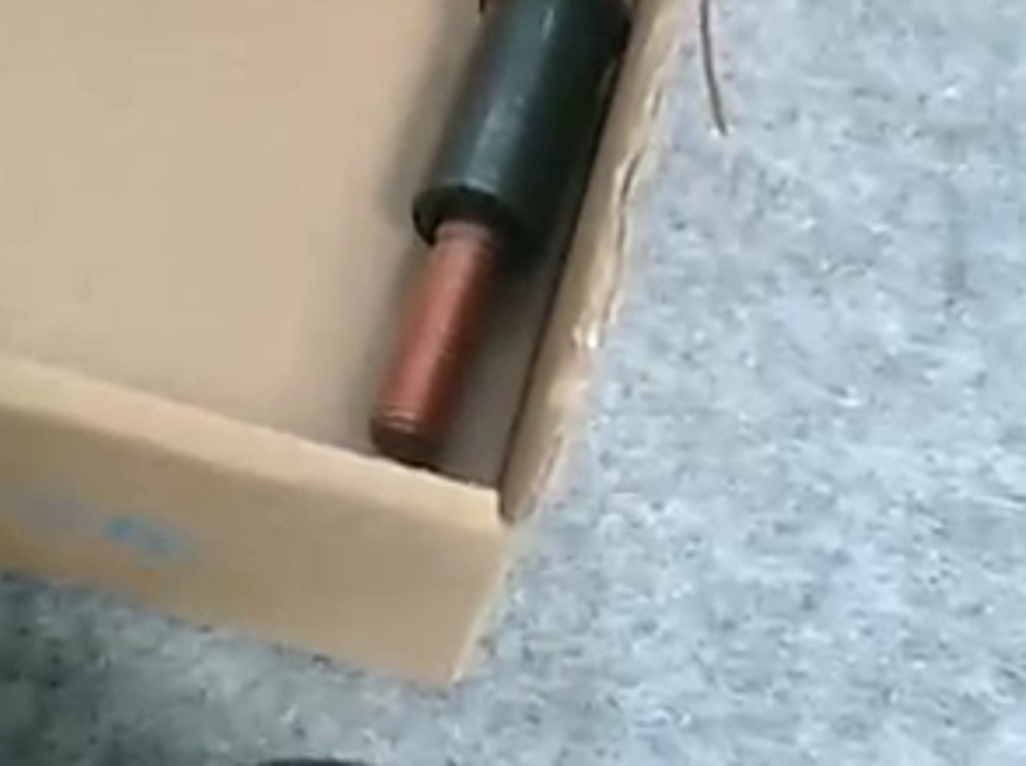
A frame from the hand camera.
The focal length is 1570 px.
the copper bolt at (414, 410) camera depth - 198 mm.
